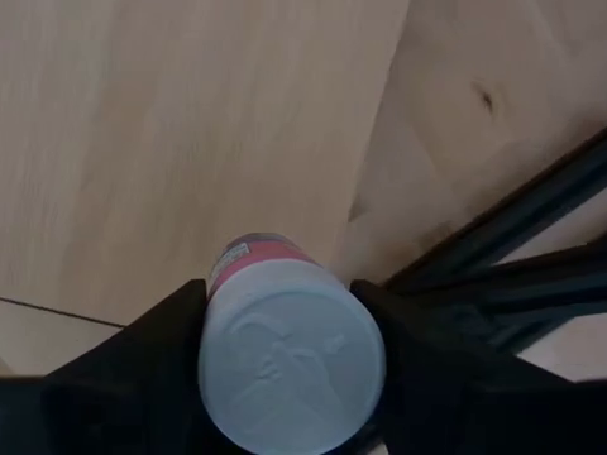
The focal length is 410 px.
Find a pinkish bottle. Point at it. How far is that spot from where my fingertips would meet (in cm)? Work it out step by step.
Where the fingertips would meet: pixel (283, 302), depth ≈ 11.0 cm
Pinkish bottle: pixel (291, 344), depth ≈ 8.1 cm
Ahead = object depth - fingertip depth = 8.1 - 11.0 = -2.9 cm
Right of the fingertips ≈ -0.1 cm
Down from the fingertips ≈ 0.3 cm
Total distance = sqrt(ahead^2 + right^2 + down^2) = sqrt((-2.9)^2 + (-0.1)^2 + 0.3^2) = 2.9 cm
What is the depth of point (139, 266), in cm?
19.3
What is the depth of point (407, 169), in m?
0.235
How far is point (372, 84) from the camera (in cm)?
18.4
